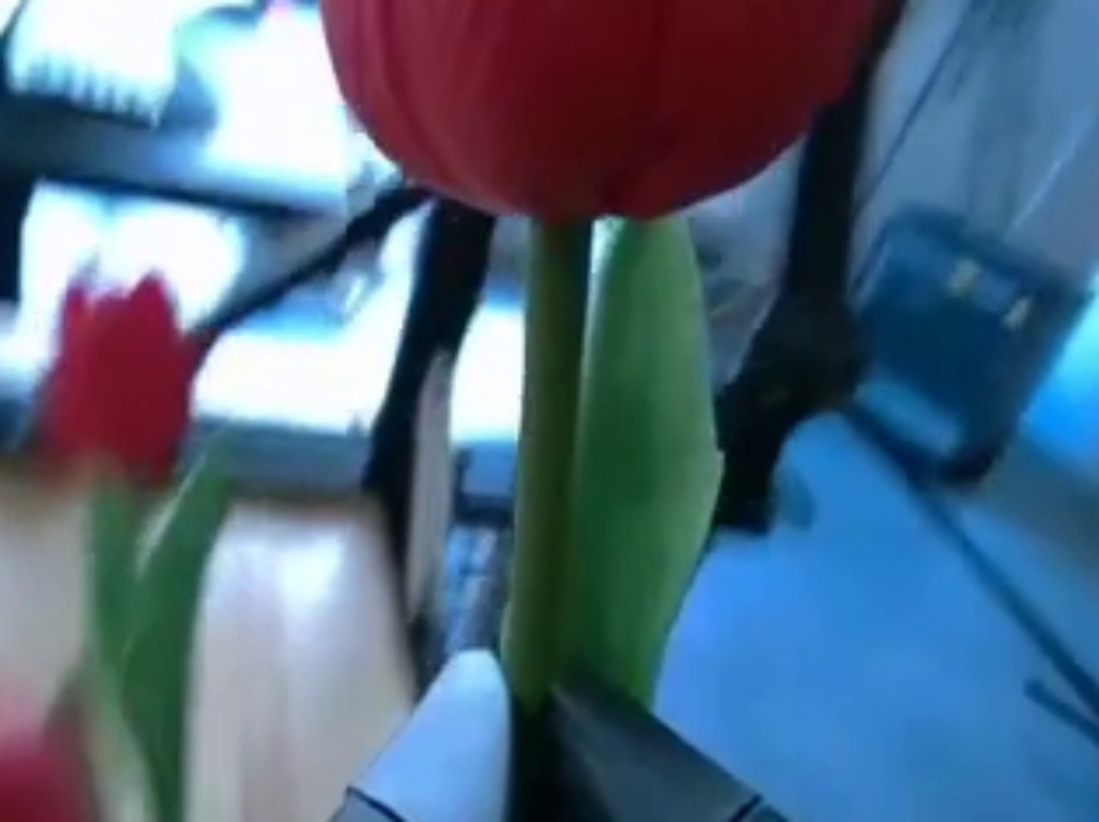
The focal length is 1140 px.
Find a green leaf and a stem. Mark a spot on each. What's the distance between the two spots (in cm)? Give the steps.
Green leaf: at (649, 456), depth ≈ 10.7 cm
Stem: at (561, 236), depth ≈ 9.5 cm
Difference across the image ≈ 2.0 cm
Depth difference = 10.7 - 9.5 = 1.2 cm
Straight-line distance = √(difference across the image² + depth difference²) = √(2.0² + 1.2²) = 2.3 cm
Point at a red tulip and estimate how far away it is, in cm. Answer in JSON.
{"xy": [600, 33], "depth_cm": 8.4}
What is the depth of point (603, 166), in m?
0.09
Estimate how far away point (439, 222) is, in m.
0.67
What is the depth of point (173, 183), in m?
1.00
